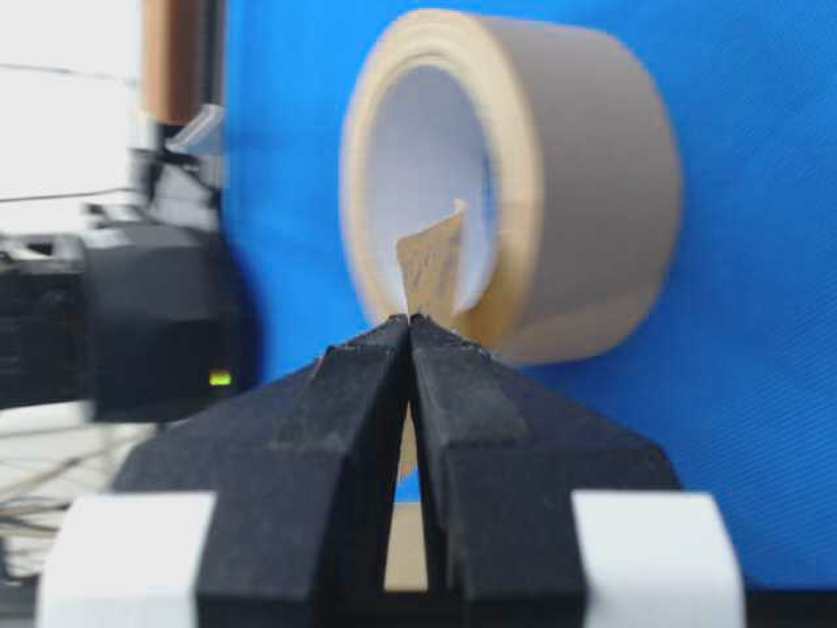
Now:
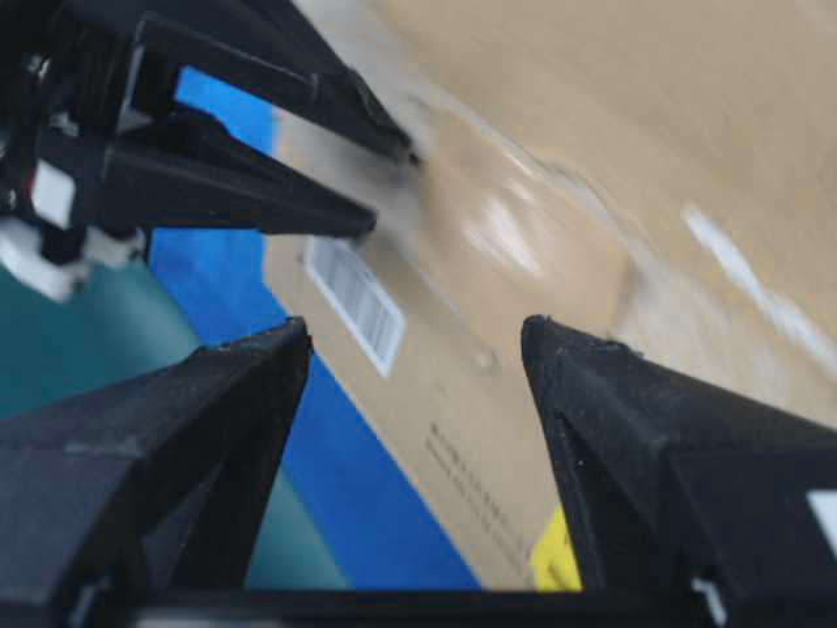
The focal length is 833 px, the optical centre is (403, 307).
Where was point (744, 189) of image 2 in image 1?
out of view
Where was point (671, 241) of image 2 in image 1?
out of view
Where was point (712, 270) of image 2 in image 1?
out of view
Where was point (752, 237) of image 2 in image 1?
out of view
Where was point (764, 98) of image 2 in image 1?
out of view
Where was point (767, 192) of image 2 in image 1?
out of view
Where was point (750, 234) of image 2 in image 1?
out of view
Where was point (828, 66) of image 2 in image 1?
out of view
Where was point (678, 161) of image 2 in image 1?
out of view
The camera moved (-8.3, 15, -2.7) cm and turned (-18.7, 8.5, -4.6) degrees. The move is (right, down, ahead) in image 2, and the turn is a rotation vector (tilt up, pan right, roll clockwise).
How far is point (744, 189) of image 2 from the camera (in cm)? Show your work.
In image 1: out of view, so can't triangulate
Depth by eye ≈ 15.4 cm
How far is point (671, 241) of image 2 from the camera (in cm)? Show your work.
In image 1: out of view, so can't triangulate
Depth by eye ≈ 16.9 cm
